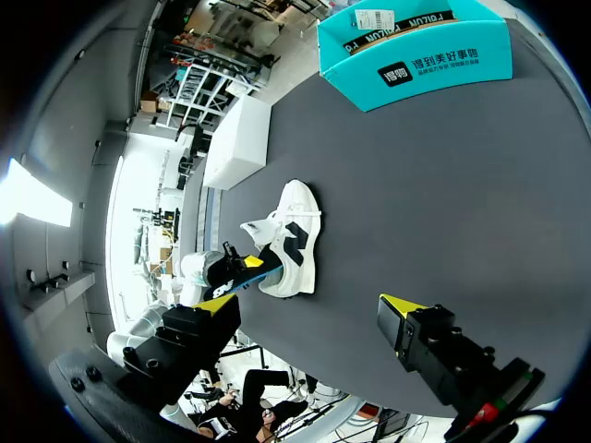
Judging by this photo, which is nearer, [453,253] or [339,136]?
[453,253]

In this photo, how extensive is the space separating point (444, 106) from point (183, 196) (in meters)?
4.22

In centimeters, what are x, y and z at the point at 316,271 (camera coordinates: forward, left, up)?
(46.5, -1.7, -10.9)

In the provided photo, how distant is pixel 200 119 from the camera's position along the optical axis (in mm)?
3553

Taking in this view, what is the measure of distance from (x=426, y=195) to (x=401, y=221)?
69 mm

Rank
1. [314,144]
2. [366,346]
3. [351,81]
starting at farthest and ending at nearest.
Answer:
[314,144] > [366,346] > [351,81]

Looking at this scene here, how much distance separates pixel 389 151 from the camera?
0.35 m

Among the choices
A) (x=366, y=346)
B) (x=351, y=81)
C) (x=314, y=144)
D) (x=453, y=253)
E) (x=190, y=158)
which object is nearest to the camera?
(x=453, y=253)

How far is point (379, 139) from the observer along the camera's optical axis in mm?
368

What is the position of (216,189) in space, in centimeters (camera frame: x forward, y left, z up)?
(108.5, 57.2, 23.1)

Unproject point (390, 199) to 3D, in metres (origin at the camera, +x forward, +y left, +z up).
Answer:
(0.347, -0.155, 0.052)

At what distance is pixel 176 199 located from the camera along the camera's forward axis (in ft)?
11.69

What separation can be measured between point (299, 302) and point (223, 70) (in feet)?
12.13

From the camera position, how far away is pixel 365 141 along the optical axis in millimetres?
393

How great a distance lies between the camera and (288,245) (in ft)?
1.38

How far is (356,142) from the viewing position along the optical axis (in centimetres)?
40.8

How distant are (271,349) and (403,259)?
1.775 ft

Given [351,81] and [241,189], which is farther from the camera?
[241,189]

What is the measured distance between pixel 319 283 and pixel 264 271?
13.8cm

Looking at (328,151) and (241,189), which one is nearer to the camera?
(328,151)

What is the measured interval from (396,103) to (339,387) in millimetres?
696

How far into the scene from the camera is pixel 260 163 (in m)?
0.66

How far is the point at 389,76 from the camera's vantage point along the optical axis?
262mm
